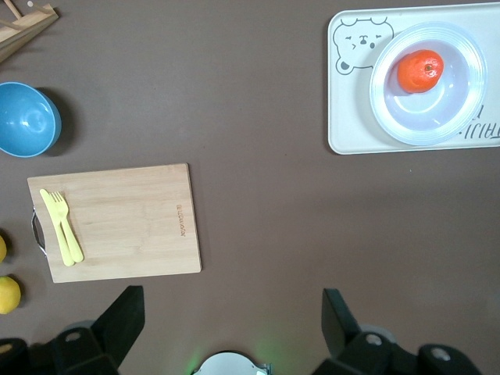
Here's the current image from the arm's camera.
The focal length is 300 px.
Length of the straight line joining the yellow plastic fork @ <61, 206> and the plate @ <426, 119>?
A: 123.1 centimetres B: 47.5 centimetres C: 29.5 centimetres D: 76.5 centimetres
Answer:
D
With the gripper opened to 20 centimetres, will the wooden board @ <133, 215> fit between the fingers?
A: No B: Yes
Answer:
A
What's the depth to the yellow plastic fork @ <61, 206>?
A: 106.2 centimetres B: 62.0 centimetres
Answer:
B
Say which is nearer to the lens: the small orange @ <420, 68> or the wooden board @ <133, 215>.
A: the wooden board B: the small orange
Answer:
B
